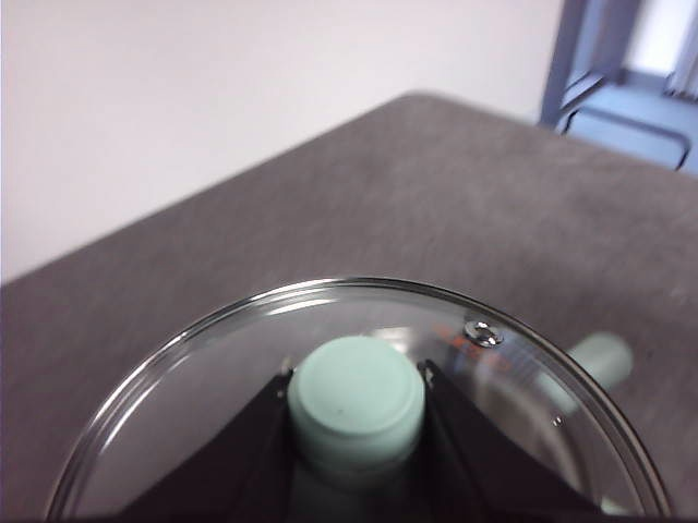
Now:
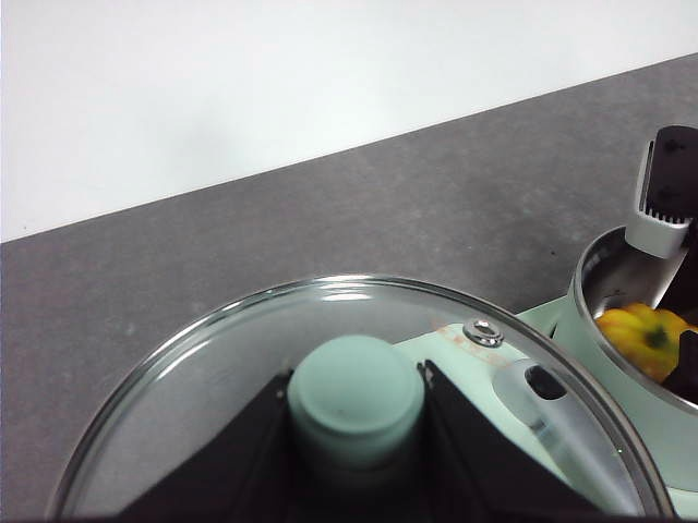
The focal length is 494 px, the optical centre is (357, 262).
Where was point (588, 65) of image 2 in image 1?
[302, 123]
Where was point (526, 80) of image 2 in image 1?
[239, 149]
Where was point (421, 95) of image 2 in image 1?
[108, 189]
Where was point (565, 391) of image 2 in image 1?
moved
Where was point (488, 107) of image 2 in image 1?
[204, 184]
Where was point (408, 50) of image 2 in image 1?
[66, 144]
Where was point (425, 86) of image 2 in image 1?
[110, 179]
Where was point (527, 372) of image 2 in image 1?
moved
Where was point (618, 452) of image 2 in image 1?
moved
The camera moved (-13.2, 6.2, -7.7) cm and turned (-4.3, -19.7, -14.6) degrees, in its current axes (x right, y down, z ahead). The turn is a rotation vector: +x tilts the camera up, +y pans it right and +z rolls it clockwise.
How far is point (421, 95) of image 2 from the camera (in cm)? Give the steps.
Same point in image 1: (108, 189)
Lens distortion: small
Without the rotation = (108, 189) rotated by (4.3, 19.7, 14.6) degrees = (320, 124)
Shift in x = 320 - 421 = -101 px
Pixels from centre = 320 - 357 = -37 px
Depth = (focal length * move right - pixels from centre * move ahead) / shift = (494 * (-13.2) - (-37) * (-7.7)) / (-101) = (-6520.8 - 284.9) / (-101) = -6805.7 / (-101) = 67.4 cm
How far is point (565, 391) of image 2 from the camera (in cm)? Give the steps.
Same point in image 1: it moved, so can't triangulate
Depth: about 15.5 cm
